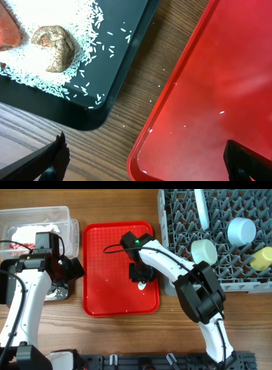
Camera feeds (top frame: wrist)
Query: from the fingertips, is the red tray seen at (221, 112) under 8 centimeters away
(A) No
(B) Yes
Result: A
